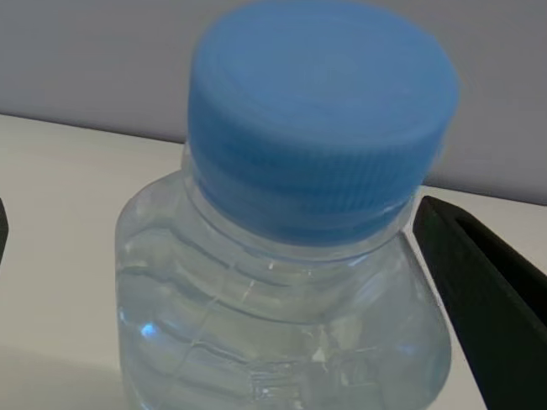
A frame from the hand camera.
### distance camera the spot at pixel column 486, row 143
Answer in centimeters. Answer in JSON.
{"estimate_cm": 29.4}

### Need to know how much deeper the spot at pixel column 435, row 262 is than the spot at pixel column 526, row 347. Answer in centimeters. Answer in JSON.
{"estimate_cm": 3.1}

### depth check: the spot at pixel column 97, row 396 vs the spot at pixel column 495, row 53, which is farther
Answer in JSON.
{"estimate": "spot at pixel column 495, row 53"}

